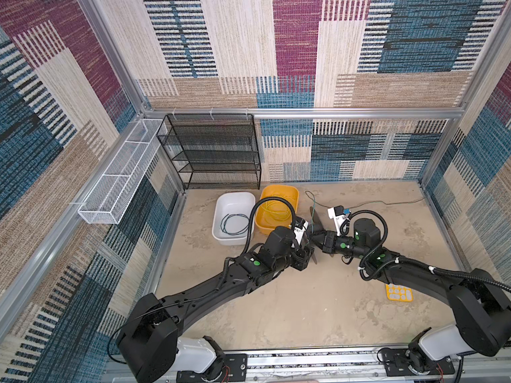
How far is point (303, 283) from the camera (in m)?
0.916
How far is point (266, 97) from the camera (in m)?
0.947
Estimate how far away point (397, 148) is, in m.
1.151
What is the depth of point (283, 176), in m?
1.250
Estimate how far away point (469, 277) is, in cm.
48.9
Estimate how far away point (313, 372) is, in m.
0.738
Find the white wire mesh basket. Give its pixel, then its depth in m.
(106, 203), 0.710 m
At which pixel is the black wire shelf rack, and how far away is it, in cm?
(209, 150), 112.3 cm
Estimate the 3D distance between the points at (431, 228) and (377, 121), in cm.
50.8
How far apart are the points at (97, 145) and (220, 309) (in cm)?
63.1
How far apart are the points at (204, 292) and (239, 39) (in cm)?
74.8
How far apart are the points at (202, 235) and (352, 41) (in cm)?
89.0
